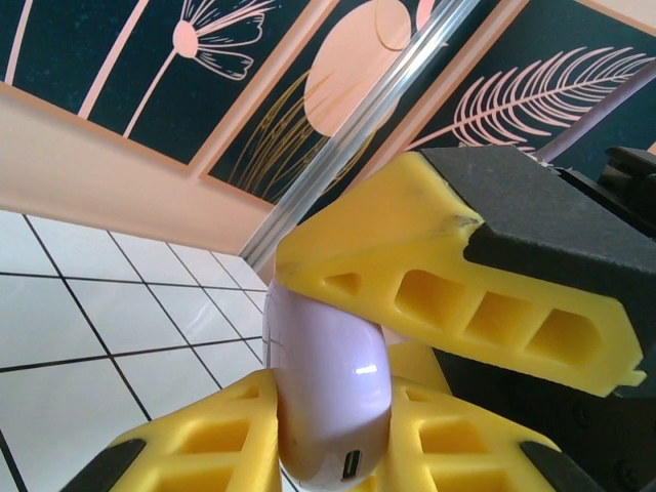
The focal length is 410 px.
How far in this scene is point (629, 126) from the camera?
621mm

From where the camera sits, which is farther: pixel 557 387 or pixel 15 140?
pixel 15 140

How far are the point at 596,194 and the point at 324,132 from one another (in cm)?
69.2

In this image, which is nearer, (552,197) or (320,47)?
(552,197)

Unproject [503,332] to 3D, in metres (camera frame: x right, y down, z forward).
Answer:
(0.032, 0.015, 0.072)

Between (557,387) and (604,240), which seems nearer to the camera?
(604,240)

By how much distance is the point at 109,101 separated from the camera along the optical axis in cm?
44.1

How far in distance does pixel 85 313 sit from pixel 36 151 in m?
0.19

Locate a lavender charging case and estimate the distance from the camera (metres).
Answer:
[328, 380], 0.071 metres

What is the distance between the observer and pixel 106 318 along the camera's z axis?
0.38 m

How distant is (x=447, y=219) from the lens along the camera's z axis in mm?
65

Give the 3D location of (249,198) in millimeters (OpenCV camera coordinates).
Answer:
(-138, -90, 735)

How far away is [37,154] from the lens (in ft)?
1.39

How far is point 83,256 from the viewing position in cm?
43.3

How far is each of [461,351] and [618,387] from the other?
0.03 metres

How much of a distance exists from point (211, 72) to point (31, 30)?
7.66 inches

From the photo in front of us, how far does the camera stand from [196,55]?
478mm

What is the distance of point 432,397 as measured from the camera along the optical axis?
0.08 metres
